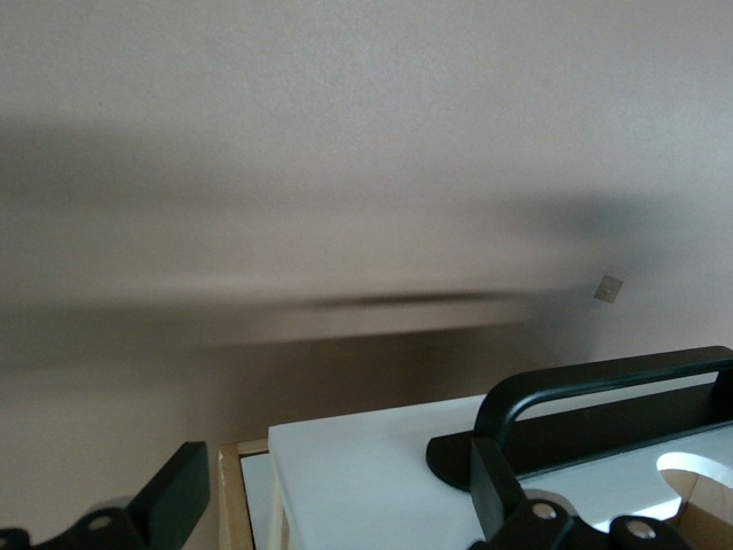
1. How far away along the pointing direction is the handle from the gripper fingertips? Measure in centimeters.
1.0
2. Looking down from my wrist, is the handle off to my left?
No
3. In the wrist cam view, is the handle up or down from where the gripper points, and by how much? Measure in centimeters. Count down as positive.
-1.8
